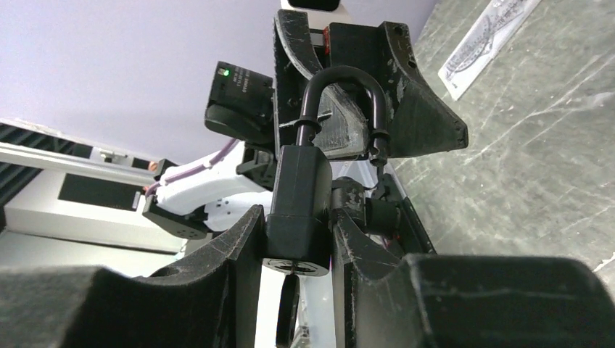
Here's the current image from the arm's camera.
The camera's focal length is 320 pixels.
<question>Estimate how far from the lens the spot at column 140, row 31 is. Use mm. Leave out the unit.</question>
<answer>611</answer>
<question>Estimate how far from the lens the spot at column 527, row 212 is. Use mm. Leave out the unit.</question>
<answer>340</answer>
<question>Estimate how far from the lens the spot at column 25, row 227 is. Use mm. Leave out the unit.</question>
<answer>2988</answer>
